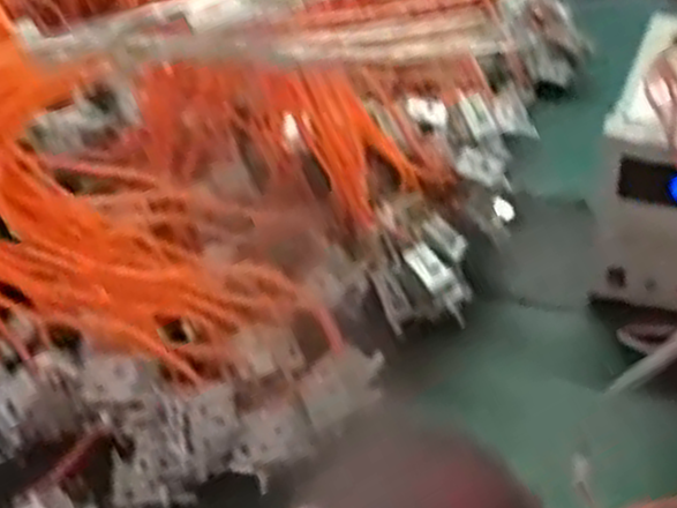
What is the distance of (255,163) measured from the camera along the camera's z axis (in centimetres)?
84.4

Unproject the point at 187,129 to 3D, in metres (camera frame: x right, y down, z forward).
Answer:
(-0.129, -0.111, 0.850)

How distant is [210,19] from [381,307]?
10.85 inches

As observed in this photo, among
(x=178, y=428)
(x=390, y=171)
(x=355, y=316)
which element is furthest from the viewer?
(x=390, y=171)

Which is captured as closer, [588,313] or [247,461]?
[247,461]

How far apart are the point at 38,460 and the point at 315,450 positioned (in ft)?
0.70

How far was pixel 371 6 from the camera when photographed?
69.1 cm

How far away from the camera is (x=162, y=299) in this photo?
2.151ft

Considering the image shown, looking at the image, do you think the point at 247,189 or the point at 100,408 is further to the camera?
the point at 247,189

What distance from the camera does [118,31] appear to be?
0.59m

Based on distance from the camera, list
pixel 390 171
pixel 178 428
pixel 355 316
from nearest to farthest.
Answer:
pixel 178 428 < pixel 355 316 < pixel 390 171

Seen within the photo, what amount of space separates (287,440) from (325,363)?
2.46 inches

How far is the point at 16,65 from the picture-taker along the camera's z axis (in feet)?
1.88

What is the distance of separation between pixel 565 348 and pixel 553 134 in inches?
13.39

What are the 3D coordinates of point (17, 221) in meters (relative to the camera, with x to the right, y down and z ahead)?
(-0.181, -0.021, 0.582)

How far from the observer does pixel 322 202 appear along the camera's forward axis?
804 mm

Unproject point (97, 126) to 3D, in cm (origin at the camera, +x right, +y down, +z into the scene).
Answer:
(-21.1, -11.7, 88.6)

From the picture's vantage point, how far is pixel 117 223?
0.64 meters

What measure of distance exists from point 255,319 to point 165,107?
214 mm

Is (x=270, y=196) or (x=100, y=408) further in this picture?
(x=270, y=196)

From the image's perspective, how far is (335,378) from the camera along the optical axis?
67.0cm

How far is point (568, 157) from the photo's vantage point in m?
1.04

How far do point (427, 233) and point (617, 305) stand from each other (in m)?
0.19
